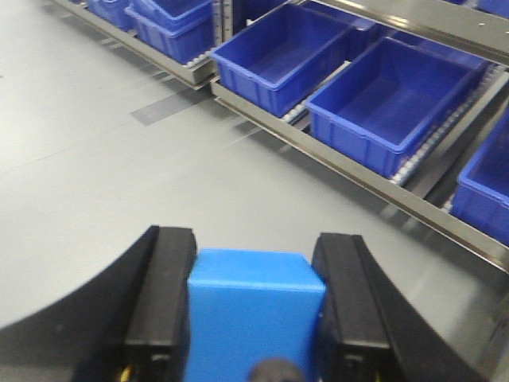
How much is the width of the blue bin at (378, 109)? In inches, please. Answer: 18.3in
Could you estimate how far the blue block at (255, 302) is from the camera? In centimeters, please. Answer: Estimated at 10.1cm.
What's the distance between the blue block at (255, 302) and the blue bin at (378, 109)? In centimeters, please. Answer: It's about 142.2cm.
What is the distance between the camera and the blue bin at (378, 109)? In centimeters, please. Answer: The camera is 141.6cm from the blue bin at (378, 109).
